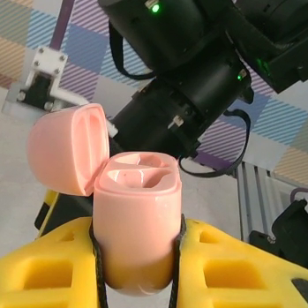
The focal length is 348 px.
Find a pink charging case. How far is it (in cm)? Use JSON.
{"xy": [135, 226], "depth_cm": 7.2}
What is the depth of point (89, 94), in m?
0.787
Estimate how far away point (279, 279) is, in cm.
6.1
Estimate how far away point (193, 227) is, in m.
0.082
